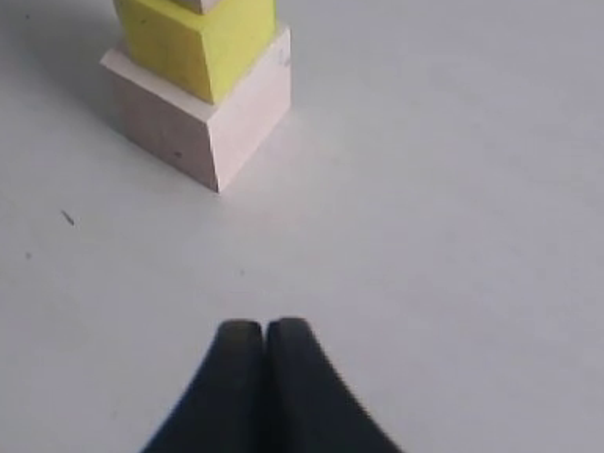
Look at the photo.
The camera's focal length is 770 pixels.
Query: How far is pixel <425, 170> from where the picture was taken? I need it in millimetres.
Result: 497 millimeters.
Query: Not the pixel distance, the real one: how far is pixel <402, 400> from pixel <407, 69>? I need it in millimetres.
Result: 227 millimeters.
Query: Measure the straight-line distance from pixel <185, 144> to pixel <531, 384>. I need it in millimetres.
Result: 236 millimeters.
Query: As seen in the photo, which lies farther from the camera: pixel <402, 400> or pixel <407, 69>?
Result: Pixel <407, 69>.
